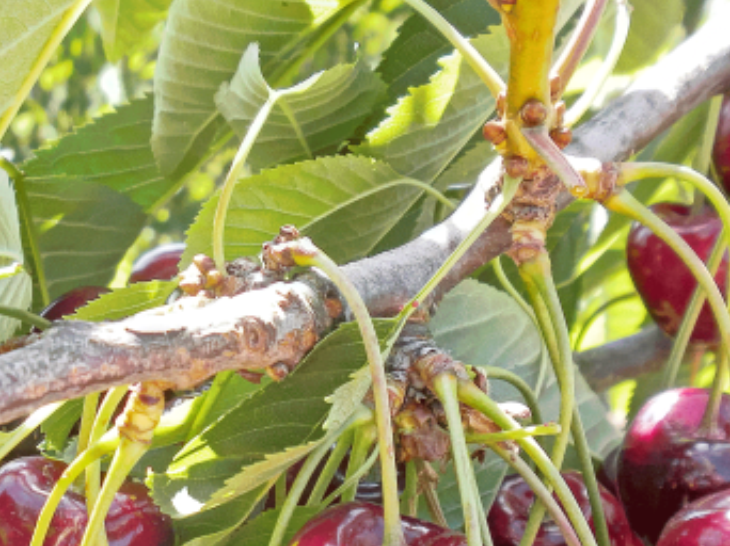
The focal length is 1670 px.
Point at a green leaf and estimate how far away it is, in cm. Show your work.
Position in the image: (312, 207)
Edges: (191, 229), (421, 190)
Apparent size = √((421 - 191)² + (229 - 190)²) = 233 px
True size ≈ 3.4 cm
Depth = focal length · true size / apparent size = 1670 · 3.4 / 233 = 24.4 cm
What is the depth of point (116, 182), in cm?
31.0
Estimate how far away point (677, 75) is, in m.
0.268
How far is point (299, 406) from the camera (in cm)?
20.9
